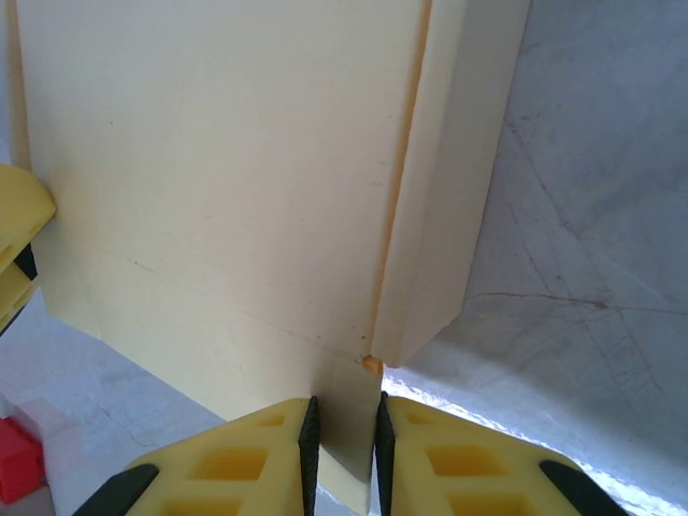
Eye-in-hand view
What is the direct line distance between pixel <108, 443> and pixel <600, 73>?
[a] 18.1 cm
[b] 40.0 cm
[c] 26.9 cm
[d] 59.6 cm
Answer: [c] 26.9 cm
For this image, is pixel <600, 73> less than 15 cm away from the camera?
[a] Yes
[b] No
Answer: [a] Yes
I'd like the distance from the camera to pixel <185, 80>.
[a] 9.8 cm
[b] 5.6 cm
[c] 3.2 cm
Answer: [a] 9.8 cm
